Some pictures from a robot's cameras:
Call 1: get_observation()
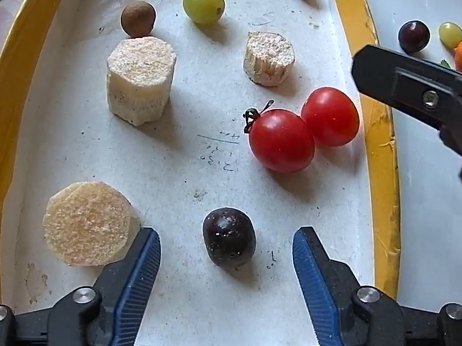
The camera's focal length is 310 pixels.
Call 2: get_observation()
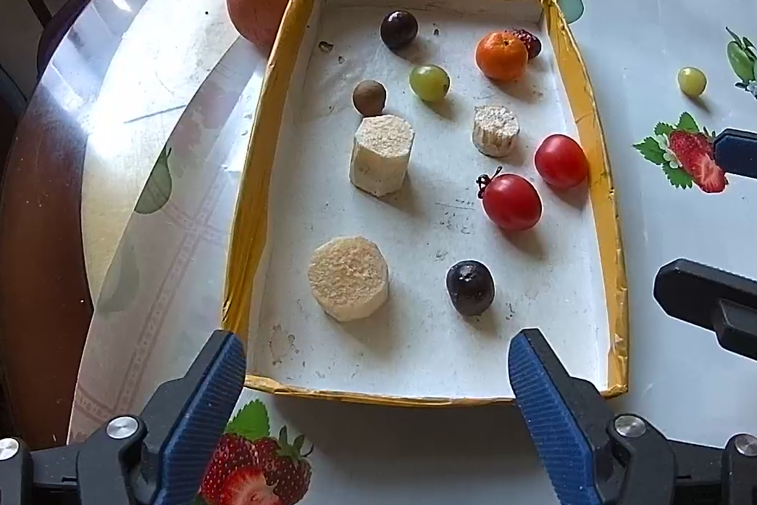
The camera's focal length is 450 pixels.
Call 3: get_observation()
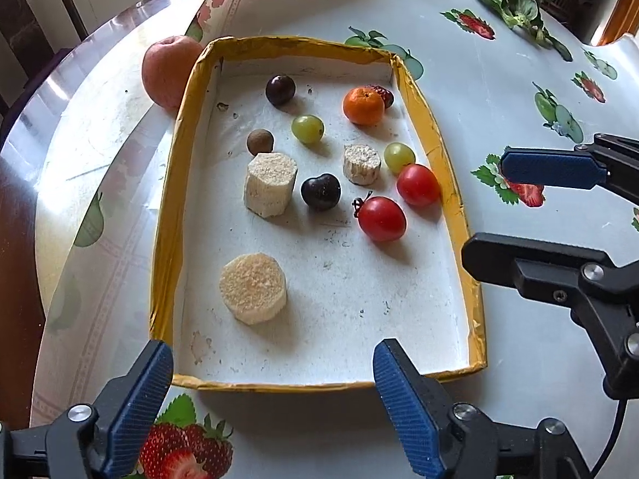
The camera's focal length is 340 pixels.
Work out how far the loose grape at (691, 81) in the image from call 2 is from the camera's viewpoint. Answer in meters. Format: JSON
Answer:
{"value_m": 0.287}
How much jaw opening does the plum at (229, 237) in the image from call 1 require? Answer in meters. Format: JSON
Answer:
{"value_m": 0.022}
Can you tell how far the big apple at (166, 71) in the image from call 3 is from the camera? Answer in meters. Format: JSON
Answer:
{"value_m": 0.258}
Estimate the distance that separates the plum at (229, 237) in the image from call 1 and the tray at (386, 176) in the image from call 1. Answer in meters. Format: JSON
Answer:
{"value_m": 0.082}
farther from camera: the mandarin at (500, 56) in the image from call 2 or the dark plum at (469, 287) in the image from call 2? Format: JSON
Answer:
{"value": "mandarin"}
